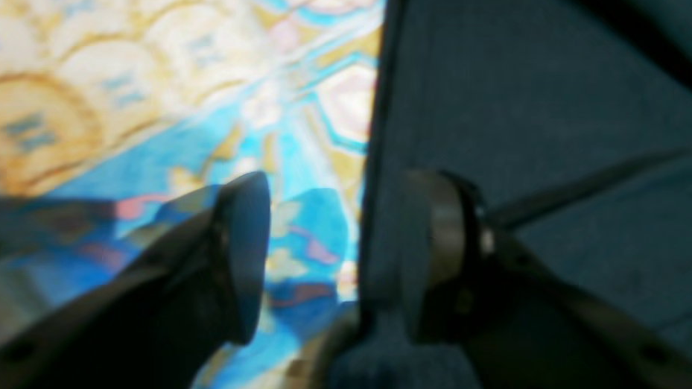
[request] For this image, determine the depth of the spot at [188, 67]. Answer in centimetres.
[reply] I'd estimate 13.7 centimetres.
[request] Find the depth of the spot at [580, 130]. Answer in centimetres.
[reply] The spot at [580, 130] sits about 18.2 centimetres away.
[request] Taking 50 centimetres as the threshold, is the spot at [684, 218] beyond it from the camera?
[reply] Nope.
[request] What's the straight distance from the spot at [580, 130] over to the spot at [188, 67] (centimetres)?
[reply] Just about 16.4 centimetres.
